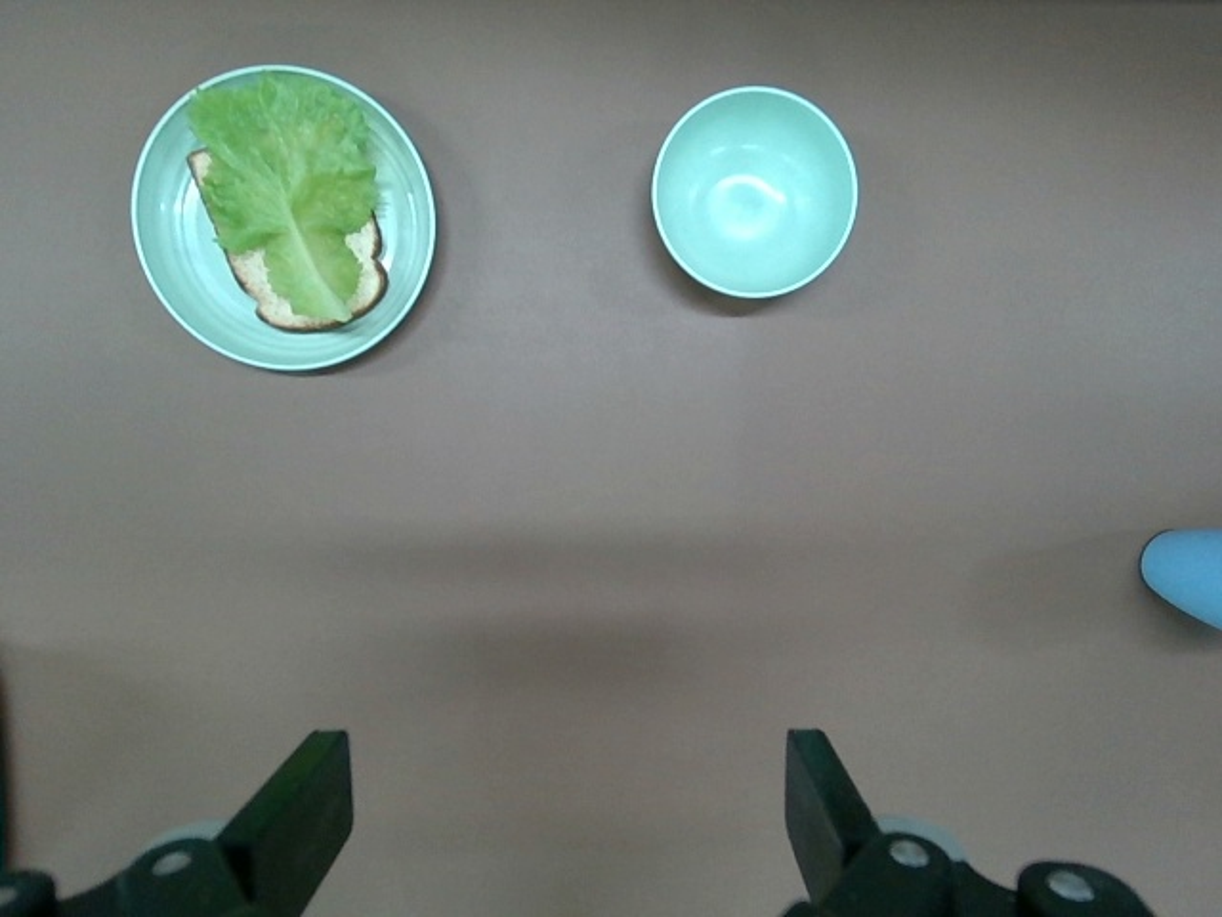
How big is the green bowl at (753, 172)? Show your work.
Actual size ≈ 13.4 cm
Edge pixels: (754, 86), (754, 297)
Apparent size = 297 - 86 = 211 px
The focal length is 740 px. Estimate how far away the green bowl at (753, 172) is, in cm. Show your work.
Depth = focal length * actual size / apparent size = 740 * 13.4 / 211 = 47.0 cm
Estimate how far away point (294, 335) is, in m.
0.515
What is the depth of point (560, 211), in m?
0.527
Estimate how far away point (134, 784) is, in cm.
55.4
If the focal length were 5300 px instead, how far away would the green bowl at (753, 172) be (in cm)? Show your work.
Depth = focal length * actual size / apparent size = 5300 * 13.4 / 211 = 336.6 cm
